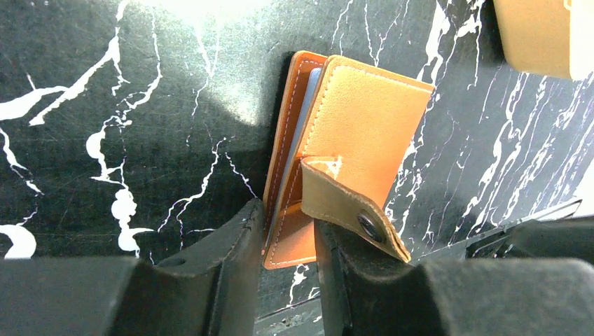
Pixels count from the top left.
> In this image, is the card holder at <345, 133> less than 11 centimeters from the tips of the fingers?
yes
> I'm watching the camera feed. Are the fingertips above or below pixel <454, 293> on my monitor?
above
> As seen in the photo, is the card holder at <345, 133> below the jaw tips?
no
